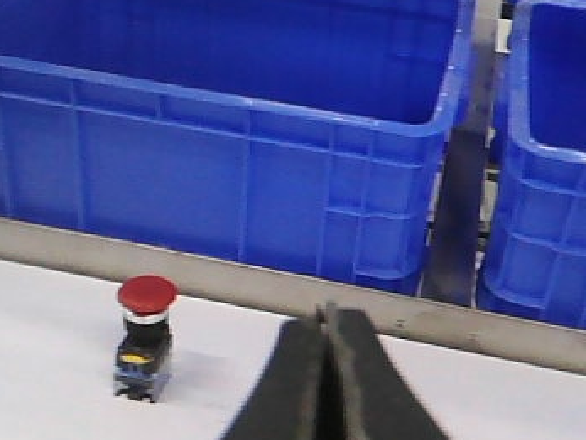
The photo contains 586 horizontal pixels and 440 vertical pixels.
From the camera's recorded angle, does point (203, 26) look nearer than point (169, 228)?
No

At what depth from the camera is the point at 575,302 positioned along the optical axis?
619mm

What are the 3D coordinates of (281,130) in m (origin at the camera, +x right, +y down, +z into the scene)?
(-0.009, -0.065, 0.596)

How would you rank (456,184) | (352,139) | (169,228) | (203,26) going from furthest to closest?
(203,26), (456,184), (169,228), (352,139)

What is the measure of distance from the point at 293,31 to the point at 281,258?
0.31 metres

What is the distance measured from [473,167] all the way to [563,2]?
0.605 ft

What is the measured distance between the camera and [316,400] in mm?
91

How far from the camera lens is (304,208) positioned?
2.068 ft

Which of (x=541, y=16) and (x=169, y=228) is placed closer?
(x=169, y=228)

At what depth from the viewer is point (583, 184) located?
560 millimetres

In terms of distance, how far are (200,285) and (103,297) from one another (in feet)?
0.25

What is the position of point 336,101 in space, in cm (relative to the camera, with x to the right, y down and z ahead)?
(4.8, -12.9, 89.6)

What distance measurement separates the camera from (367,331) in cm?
10.7

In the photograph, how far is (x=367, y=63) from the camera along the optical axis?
0.87 metres

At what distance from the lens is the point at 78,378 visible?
0.58 m

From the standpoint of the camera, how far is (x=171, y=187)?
0.65 metres

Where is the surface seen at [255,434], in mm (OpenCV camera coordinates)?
(-4, 21, 85)

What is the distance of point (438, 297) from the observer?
0.64m

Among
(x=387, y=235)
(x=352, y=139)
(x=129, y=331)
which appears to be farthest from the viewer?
(x=387, y=235)

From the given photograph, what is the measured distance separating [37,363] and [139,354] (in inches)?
3.55

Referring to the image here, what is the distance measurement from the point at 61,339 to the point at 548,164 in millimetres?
366

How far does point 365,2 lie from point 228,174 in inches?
11.96

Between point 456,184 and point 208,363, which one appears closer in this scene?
point 208,363
